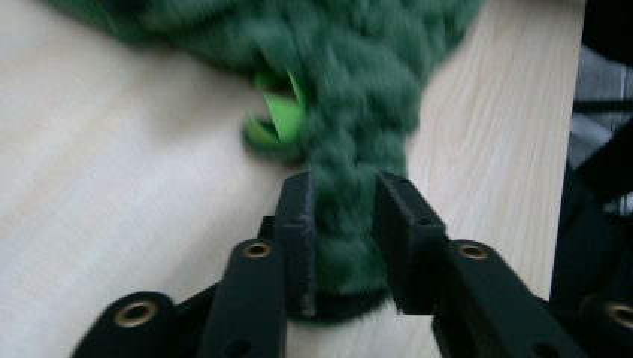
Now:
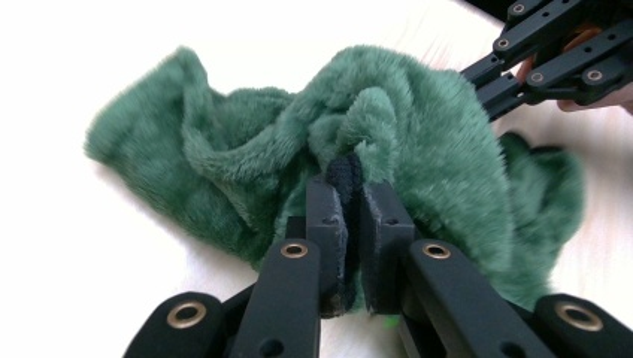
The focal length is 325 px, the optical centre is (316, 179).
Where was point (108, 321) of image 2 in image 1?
out of view
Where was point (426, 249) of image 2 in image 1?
on the gripper
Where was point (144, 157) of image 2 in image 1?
out of view
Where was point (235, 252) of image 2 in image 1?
[106, 27]
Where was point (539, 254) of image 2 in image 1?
[433, 57]
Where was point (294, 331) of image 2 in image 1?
on the gripper
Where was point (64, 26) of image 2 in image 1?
out of view
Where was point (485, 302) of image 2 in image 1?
on the gripper
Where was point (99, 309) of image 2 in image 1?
out of view
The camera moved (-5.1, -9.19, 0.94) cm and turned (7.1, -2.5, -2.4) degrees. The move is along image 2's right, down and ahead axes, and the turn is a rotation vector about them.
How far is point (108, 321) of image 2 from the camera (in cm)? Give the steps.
Match in image 1: out of view, so can't triangulate
Depth ≈ 13.5 cm
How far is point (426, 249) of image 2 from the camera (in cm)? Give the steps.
Match in image 1: it moves with the camera, so can't triangulate
Depth ≈ 7.2 cm
